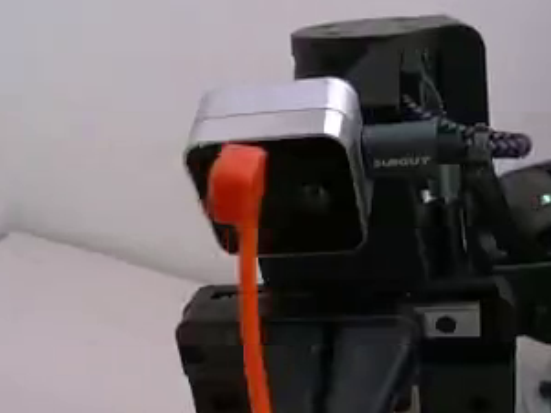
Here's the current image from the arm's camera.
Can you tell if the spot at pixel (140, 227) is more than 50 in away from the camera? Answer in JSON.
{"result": false}

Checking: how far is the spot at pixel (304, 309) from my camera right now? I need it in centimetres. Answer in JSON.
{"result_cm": 20.9}

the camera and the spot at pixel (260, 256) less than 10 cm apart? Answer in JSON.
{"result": false}

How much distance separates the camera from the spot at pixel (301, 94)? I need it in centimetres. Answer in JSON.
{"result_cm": 18.4}

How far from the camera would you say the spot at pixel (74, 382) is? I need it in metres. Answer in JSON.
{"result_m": 0.702}

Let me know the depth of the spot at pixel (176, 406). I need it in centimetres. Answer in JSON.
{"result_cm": 70.2}

